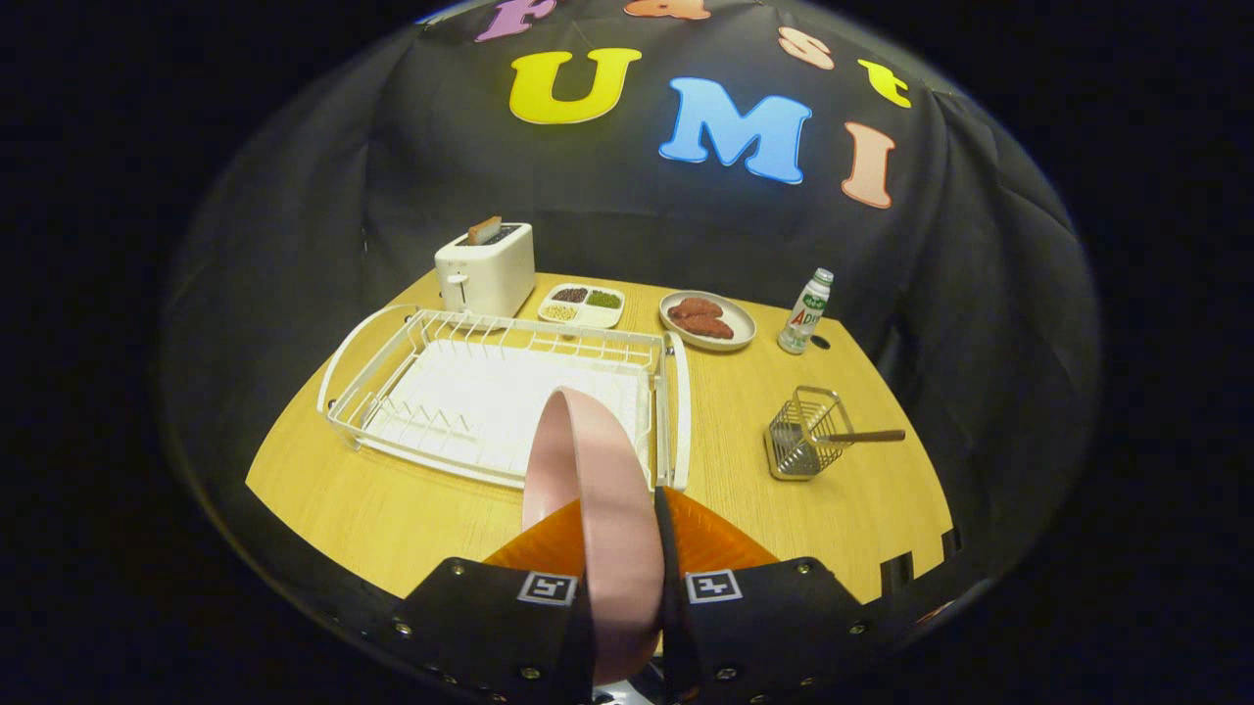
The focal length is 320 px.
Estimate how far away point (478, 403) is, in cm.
38.7
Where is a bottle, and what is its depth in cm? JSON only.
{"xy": [811, 302], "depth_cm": 53.5}
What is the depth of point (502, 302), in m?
0.505
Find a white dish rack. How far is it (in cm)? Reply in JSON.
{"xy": [442, 402], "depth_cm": 37.5}
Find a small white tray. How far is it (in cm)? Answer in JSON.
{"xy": [594, 316], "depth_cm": 59.6}
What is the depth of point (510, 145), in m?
0.552
